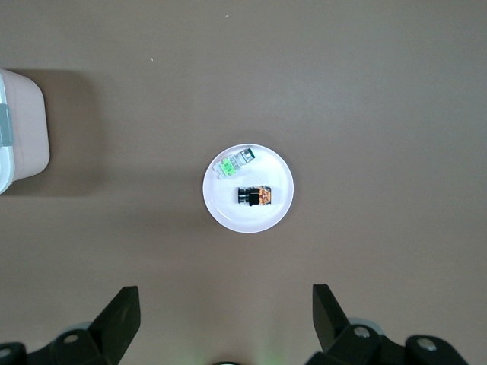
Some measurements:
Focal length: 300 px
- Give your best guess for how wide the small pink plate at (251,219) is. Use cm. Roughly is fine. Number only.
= 19
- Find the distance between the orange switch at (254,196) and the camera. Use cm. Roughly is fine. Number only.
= 60
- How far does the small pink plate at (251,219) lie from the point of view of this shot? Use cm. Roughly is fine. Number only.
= 63
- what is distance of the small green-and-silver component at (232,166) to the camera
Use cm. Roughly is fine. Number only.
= 58
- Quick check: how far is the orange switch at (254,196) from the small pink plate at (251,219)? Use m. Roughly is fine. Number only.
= 0.05
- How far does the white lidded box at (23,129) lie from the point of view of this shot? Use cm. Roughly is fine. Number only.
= 51
